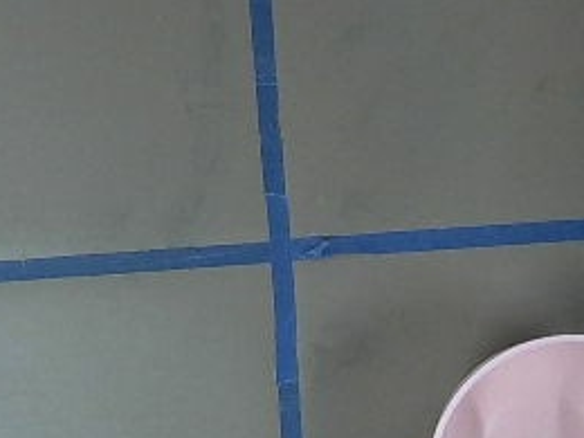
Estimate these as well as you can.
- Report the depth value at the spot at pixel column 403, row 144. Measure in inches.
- 18.7 inches
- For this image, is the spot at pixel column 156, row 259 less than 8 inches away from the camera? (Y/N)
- N
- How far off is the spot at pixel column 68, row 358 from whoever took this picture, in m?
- 0.476 meters
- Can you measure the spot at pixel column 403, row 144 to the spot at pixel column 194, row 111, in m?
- 0.095 meters
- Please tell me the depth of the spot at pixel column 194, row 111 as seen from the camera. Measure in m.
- 0.473 meters
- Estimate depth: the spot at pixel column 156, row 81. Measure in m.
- 0.472 meters
